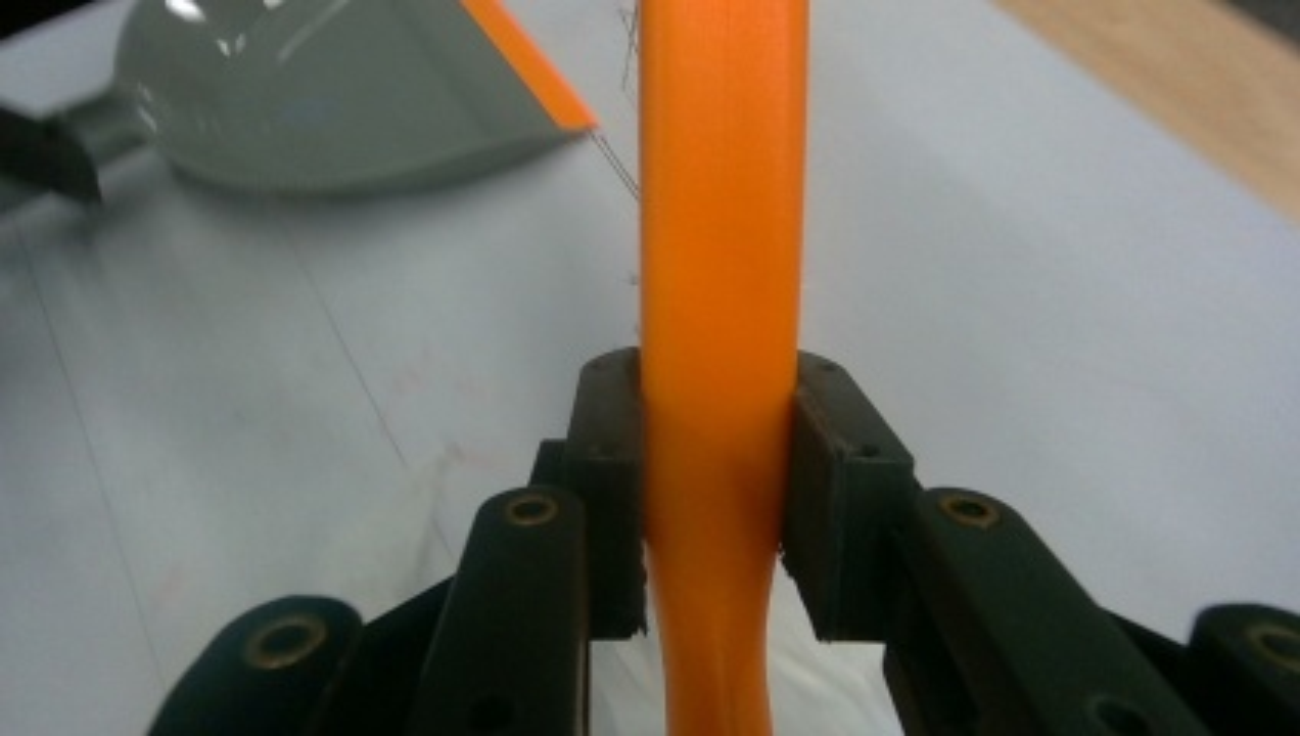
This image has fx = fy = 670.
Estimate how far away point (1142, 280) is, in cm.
22.2
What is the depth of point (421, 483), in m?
0.217
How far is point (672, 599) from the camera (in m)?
0.096
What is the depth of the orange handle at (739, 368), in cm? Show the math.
True span ≈ 2.0 cm
Edge pixels: (645, 368), (795, 368)
Apparent span = 795 - 645 = 150 px
Depth = focal length × true span / apparent span = 670 × 2.0 / 150 = 8.9 cm
